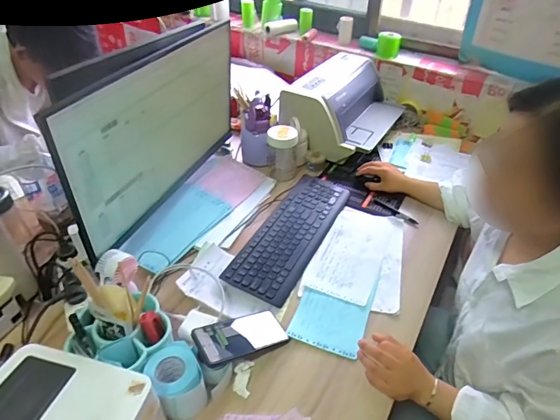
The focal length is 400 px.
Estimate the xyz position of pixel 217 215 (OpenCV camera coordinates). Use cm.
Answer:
(-16.3, 1.5, 107.3)

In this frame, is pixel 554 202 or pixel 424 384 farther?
pixel 424 384

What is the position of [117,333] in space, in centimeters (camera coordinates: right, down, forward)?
(-25.3, 19.3, 65.5)

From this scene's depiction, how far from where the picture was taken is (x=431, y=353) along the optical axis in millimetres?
1056

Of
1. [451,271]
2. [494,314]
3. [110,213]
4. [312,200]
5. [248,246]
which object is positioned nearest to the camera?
[494,314]

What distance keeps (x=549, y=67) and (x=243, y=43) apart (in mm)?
1057

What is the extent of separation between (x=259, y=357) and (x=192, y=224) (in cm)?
41.7

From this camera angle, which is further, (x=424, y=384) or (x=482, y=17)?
(x=482, y=17)

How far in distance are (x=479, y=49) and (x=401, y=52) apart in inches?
10.37

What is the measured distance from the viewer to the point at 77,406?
54.3 centimetres

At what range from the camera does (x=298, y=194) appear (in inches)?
42.66

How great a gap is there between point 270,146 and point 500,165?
723mm

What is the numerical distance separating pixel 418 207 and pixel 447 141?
36.0cm

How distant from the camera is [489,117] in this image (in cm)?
121.9

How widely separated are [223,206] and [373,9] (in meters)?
0.838

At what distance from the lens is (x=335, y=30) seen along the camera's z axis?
1.419 meters

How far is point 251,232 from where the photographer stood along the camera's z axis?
38.08 inches

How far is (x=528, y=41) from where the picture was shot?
3.587 ft

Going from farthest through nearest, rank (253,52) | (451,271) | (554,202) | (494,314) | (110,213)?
(253,52) > (451,271) > (110,213) > (494,314) > (554,202)

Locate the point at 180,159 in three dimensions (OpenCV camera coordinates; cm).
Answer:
(-23.4, -12.0, 97.8)

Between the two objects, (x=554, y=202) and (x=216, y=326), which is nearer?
(x=554, y=202)

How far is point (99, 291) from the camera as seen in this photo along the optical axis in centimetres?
62.5

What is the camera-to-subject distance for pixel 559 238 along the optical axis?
0.558 m
